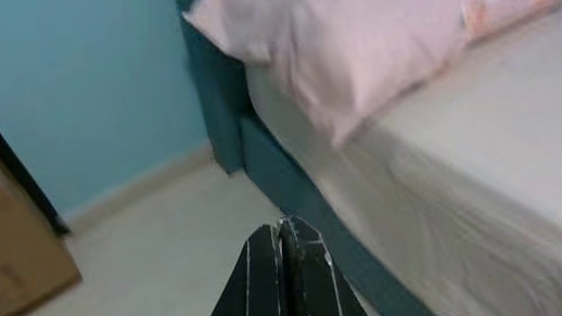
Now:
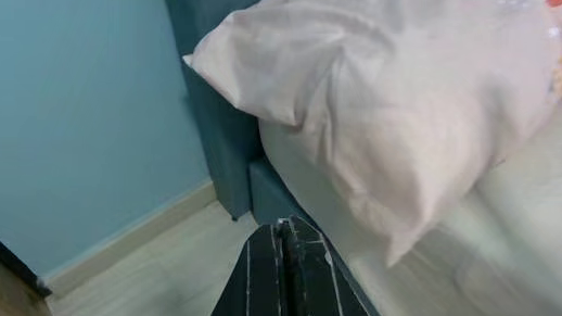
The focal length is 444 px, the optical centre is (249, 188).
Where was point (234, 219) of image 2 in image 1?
[229, 175]
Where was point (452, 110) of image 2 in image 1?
[380, 33]
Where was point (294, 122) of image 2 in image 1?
[268, 57]
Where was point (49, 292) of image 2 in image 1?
[67, 230]
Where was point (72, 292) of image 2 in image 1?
[87, 232]
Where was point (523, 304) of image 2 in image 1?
[432, 175]
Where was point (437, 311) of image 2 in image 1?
[380, 202]
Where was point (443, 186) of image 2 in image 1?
[371, 87]
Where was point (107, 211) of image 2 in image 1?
[120, 158]
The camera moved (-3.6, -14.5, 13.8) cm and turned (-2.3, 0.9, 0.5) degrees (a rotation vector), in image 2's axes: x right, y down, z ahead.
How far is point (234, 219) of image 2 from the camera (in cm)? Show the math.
Same point in image 1: (229, 175)
Lens distortion: small
Corrected for the turn = (229, 175) rotated by (2.3, -0.9, -0.5) degrees = (222, 157)
Shift in y = 157 − 219 = -62 px
Pixels from centre = 157 − 188 = -31 px
Depth = (focal length × move down − pixels from centre × move ahead) ÷ shift = (444 × (-14.5) − (-31) × 13.8) ÷ (-62) = (-6438 − (-427.8)) ÷ (-62) = -6010.2 ÷ (-62) = 96.9 cm
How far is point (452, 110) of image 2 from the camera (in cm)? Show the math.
Same point in image 1: (380, 33)
Lens distortion: small
Corrected for the turn = (380, 33) rotated by (2.3, -0.9, -0.5) degrees = (373, 12)
Shift in y = 12 − 110 = -98 px
Pixels from centre = 12 − 188 = -176 px
Depth = (focal length × move down − pixels from centre × move ahead) ÷ shift = (444 × (-14.5) − (-176) × 13.8) ÷ (-98) = (-6438 − (-2428.8)) ÷ (-98) = -4009.2 ÷ (-98) = 40.9 cm
